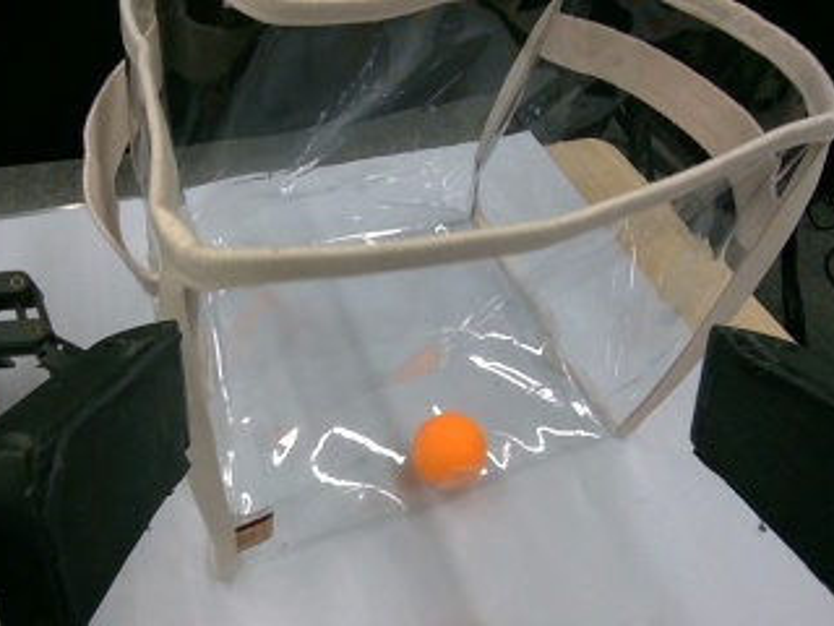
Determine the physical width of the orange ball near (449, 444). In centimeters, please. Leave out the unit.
3.9
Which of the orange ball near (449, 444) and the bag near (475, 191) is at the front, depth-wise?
orange ball
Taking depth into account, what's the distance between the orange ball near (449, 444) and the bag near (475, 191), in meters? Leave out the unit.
0.211
